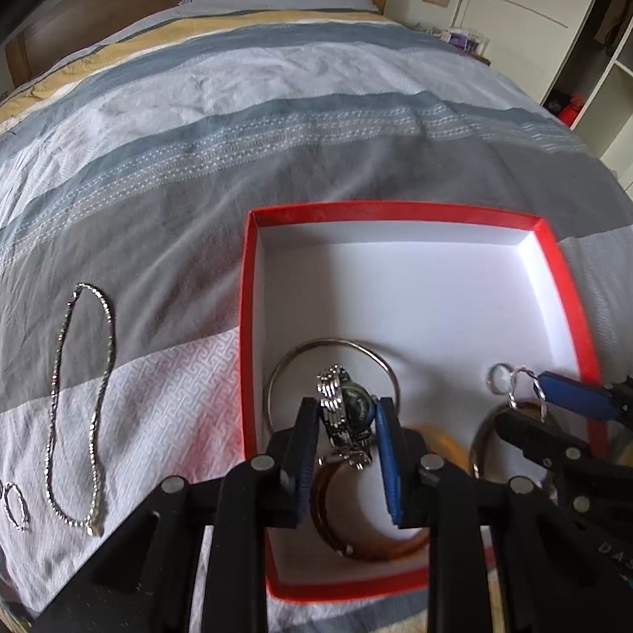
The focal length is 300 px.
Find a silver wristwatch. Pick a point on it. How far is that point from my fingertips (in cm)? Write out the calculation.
Where the fingertips would meet: pixel (347, 406), depth ~ 13.1 cm
Silver wristwatch: pixel (347, 407), depth ~ 11.3 cm
Ahead = object depth - fingertip depth = 11.3 - 13.1 = -1.8 cm
Right of the fingertips ~ 0.0 cm
Down from the fingertips ~ -0.4 cm
Straight-line distance = sqrt(ahead**2 + right**2 + down**2) = sqrt((-1.8)**2 + 0.0**2 + (-0.4)**2) = 1.8 cm
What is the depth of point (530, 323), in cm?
18.7
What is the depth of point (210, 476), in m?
0.133
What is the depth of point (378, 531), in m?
0.134
